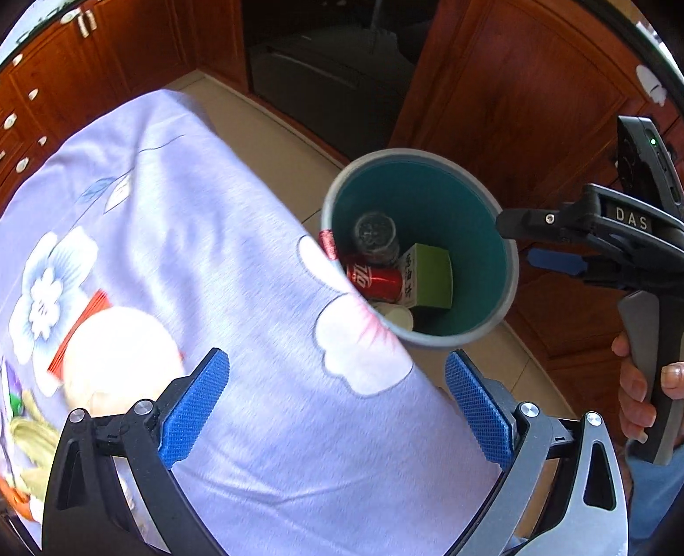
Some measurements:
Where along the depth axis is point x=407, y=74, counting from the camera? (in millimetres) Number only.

379

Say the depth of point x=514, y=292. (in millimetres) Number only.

258

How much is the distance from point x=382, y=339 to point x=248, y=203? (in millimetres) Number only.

133

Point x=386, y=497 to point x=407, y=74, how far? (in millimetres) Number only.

573

